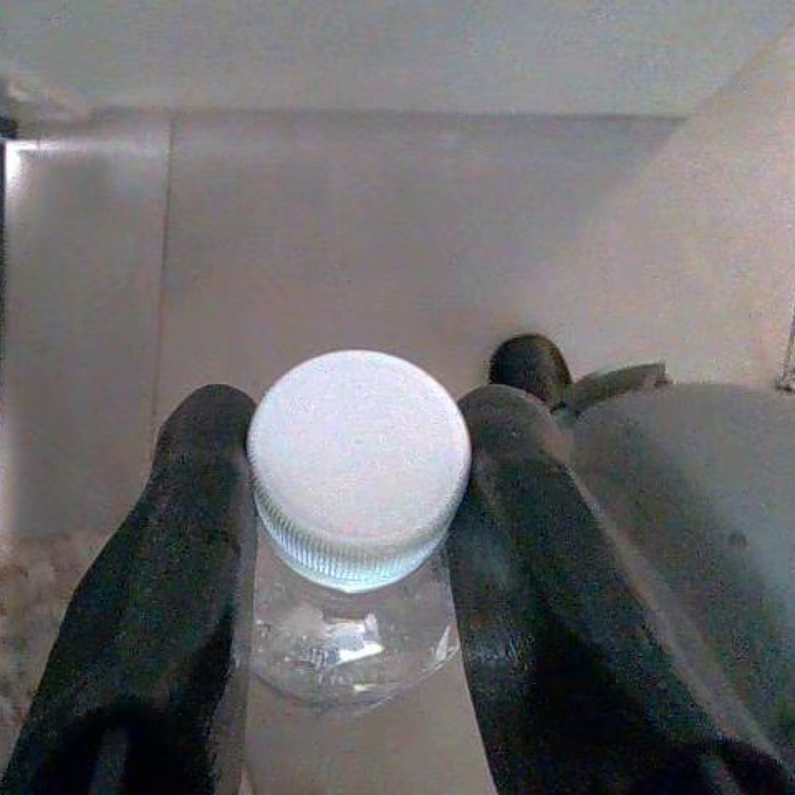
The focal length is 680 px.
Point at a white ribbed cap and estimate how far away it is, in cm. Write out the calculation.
Pixel: (358, 446)
Edge pixels: (344, 351), (380, 585)
Span in pixels = sqrt((380 - 344)**2 + (585 - 351)**2) = 237 px
True span ~ 3.1 cm
Distance = focal length * true span / span in pixels = 680 * 3.1 / 237 = 8.9 cm
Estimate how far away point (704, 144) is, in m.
0.570
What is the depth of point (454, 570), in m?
0.088
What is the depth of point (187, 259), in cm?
67.0
